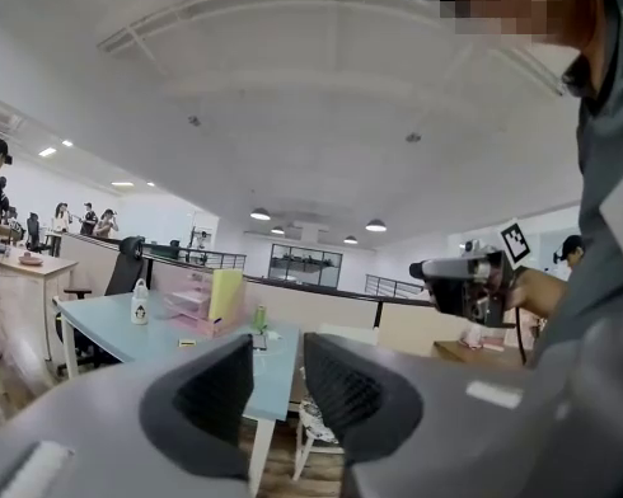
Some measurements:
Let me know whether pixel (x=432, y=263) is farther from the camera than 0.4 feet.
Yes.
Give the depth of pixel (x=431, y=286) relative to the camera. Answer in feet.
1.0
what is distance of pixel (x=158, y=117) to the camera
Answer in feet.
7.1
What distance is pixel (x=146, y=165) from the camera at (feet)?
7.7
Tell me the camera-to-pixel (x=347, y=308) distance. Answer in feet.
4.2
